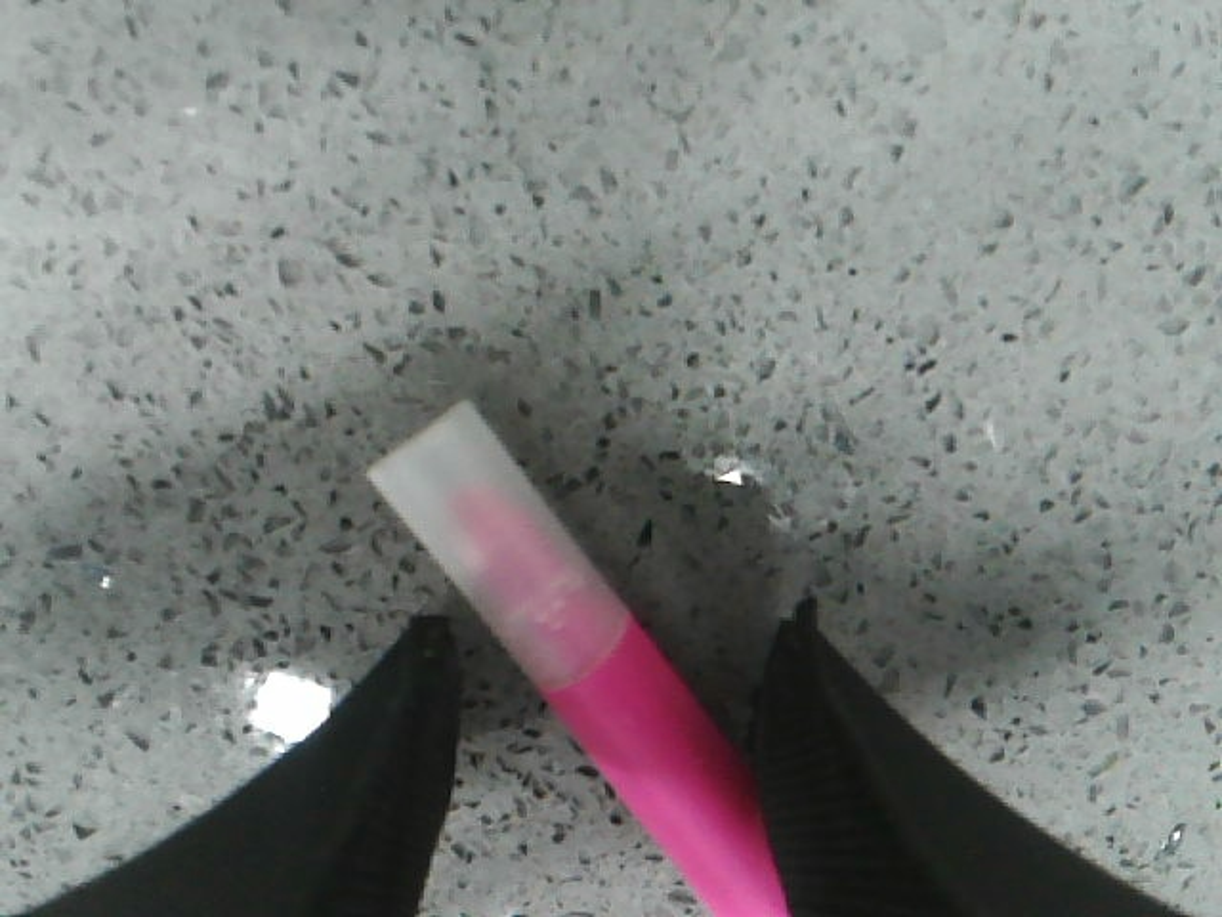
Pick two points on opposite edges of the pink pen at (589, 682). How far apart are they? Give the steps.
Actual size: about 1.4 cm
Endpoints: (555, 709), (648, 638)
Size in the image = sqrt((648 - 555)^2 + (709 - 638)^2) = 117 px
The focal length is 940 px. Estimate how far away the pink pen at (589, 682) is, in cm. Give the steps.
Distance = focal length * actual size / size in the image = 940 * 1.4 / 117 = 11.2 cm
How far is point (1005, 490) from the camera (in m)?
0.128
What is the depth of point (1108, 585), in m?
0.131
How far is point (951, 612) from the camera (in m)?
0.130
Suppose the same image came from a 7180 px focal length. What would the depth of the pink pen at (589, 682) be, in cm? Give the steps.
Distance = focal length * actual size / size in the image = 7180 * 1.4 / 117 = 85.9 cm
